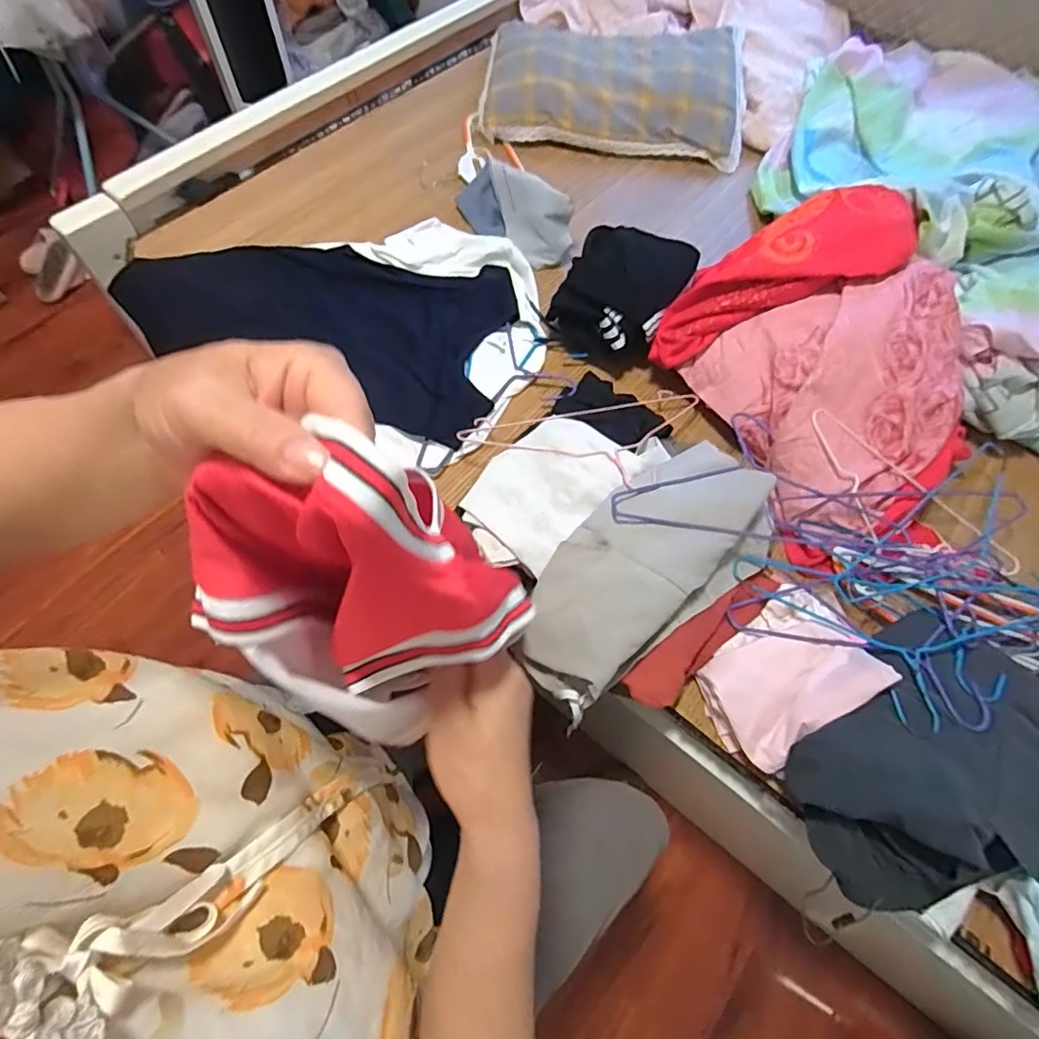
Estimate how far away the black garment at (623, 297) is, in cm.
88.8
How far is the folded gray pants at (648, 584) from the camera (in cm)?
66.0
